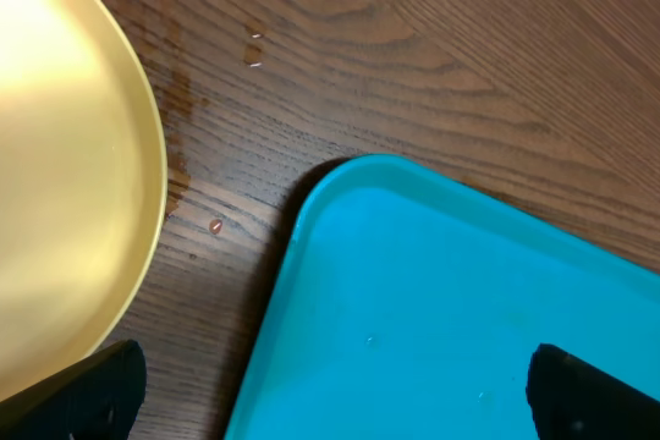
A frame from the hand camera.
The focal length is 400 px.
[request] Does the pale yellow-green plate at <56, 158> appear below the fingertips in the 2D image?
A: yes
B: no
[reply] B
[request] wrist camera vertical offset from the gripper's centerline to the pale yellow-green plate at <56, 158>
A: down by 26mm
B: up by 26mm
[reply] B
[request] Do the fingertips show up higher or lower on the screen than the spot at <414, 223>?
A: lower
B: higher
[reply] A
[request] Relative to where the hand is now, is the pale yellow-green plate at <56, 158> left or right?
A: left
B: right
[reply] A
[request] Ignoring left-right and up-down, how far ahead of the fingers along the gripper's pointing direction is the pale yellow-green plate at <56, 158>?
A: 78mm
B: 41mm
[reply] A
